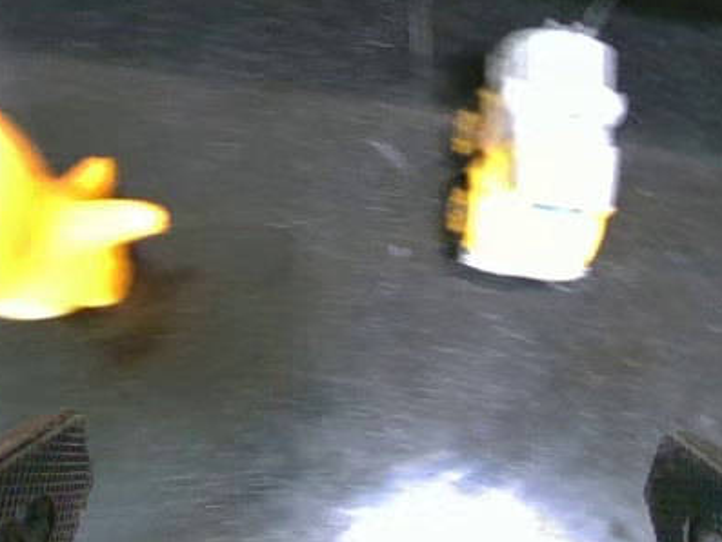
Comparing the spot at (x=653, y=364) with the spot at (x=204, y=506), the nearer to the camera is the spot at (x=204, y=506).
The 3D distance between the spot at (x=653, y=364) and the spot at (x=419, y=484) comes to 13.7 cm.
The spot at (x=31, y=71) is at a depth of 31.3 cm.
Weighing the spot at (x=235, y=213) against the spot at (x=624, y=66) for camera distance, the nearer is the spot at (x=235, y=213).
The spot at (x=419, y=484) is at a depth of 27.7 cm.
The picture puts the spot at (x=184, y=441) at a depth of 27.0 cm.
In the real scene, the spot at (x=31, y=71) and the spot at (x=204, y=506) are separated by 24.6 cm, point to point.
